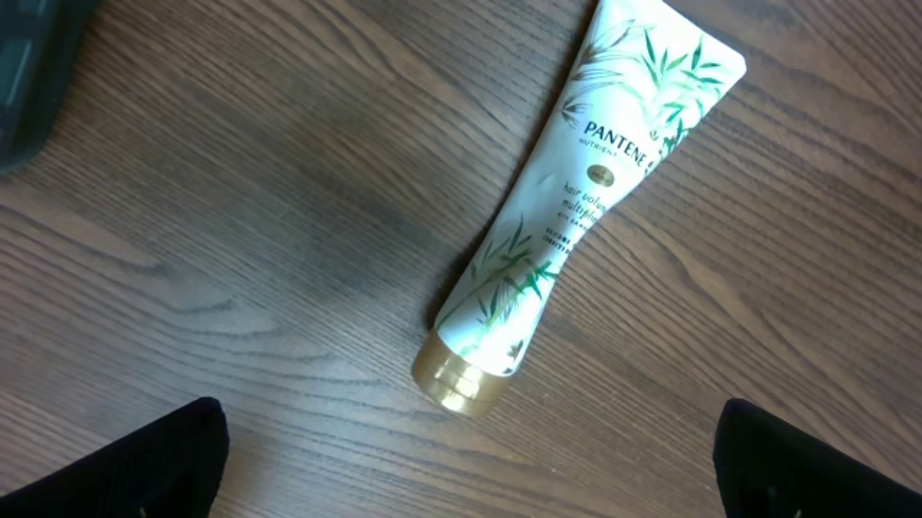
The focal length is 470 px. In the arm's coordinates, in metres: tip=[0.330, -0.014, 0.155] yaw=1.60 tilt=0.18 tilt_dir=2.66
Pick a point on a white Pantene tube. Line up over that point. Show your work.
White Pantene tube: at (576, 215)
Going straight down, the gripper lands at: (434, 233)
Offset right in the picture ≈ 0.060 m
Offset up in the picture ≈ 0.019 m
Picture right, in the arm's axes = (cos(yaw), sin(yaw)) = (cos(1.60), sin(1.60)) = (-0.029, 1.000)
Picture up, in the arm's axes = (-sin(yaw), cos(yaw)) = (-1.000, -0.029)
Move = offset right · picture right + offset up · picture up = 0.060 · (-0.029, 1.000) + 0.019 · (-1.000, -0.029) = (-0.021, 0.059) m
New position = tip + move = (0.330, -0.014) + (-0.021, 0.059) = (0.309, 0.045) m
Length of the move = √((-0.021)² + 0.059²) = 0.063 m
Lined up before the move (within 0.02 m)? 0.063 ≥ 0.02, so no
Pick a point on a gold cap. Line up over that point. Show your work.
Gold cap: at (457, 377)
Going straight down, the gripper lands at: (434, 233)
Offset right in the picture ≈ 0.008 m
Offset up in the picture ≈ -0.059 m
Picture right, in the arm's axes = (cos(yaw), sin(yaw)) = (cos(1.60), sin(1.60)) = (-0.029, 1.000)
Picture up, in the arm's axes = (-sin(yaw), cos(yaw)) = (-1.000, -0.029)
Move = offset right · picture right + offset up · picture up = 0.008 · (-0.029, 1.000) + (-0.059) · (-1.000, -0.029) = (0.059, 0.010) m
New position = tip + move = (0.330, -0.014) + (0.059, 0.010) = (0.389, -0.004) m
Length of the move = √(0.059² + 0.010²) = 0.060 m
Lined up before the move (within 0.02 m)? 0.060 ≥ 0.02, so no
